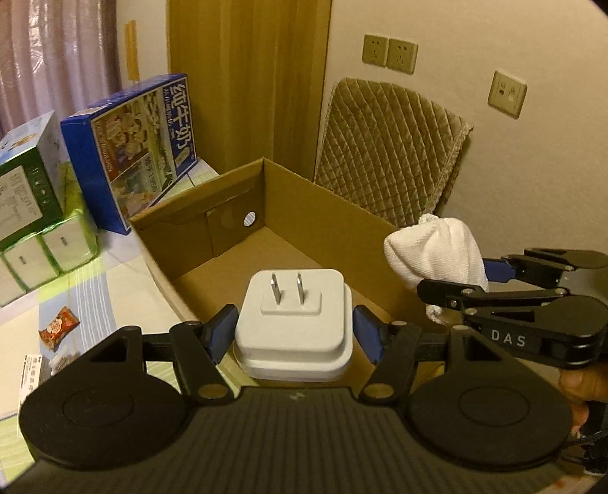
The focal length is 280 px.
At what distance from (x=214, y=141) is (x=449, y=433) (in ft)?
2.495

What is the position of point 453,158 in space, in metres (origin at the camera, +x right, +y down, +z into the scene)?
(0.360, -0.189, 0.559)

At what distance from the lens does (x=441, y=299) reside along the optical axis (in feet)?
0.579

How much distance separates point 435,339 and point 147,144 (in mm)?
526

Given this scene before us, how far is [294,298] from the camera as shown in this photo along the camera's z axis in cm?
13.8

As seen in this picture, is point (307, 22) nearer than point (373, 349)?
No

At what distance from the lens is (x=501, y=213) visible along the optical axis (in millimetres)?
585

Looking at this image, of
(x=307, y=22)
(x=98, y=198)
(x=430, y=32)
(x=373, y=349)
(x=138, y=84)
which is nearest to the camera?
(x=373, y=349)

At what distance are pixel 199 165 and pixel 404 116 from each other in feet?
1.707

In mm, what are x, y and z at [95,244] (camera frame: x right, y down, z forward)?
(-346, 6, 401)

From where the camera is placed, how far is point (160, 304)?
35.6 centimetres

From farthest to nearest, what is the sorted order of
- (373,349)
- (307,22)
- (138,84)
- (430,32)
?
(307,22)
(430,32)
(138,84)
(373,349)

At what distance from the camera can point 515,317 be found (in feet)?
0.364

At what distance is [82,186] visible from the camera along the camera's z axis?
38.8cm

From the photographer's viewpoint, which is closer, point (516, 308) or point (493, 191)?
point (516, 308)

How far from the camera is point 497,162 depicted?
0.539 meters

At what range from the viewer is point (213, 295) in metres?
0.373

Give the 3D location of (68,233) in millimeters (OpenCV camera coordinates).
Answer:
(-361, -11, 342)

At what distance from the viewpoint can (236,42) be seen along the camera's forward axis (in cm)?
56.3

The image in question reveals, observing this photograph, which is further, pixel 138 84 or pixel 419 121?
pixel 419 121

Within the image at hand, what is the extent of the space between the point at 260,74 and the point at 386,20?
383mm

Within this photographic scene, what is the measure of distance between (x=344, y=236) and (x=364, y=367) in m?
0.167

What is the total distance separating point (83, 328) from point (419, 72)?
0.875 m
